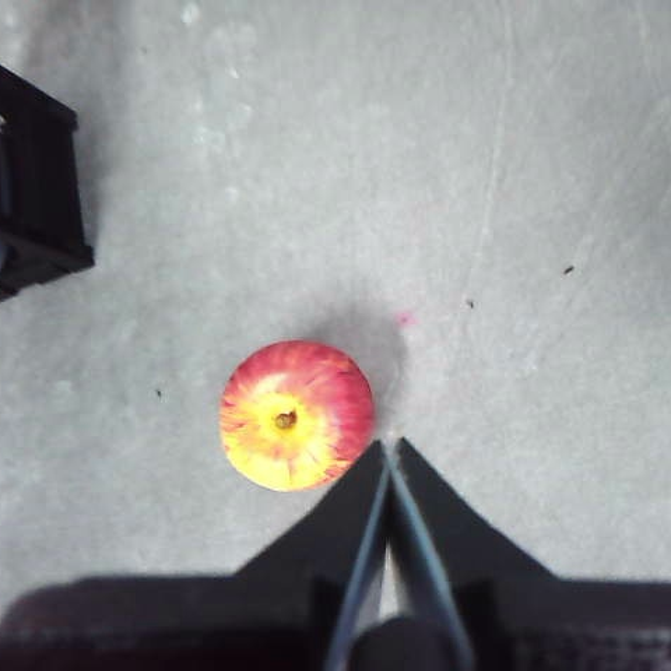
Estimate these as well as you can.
Point to an apple, then give the depth in meters. Write "skip" for anything that's not in the picture.
Answer:
(295, 415), 0.30 m
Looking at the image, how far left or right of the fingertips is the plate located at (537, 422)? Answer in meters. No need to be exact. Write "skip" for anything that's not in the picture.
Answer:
skip
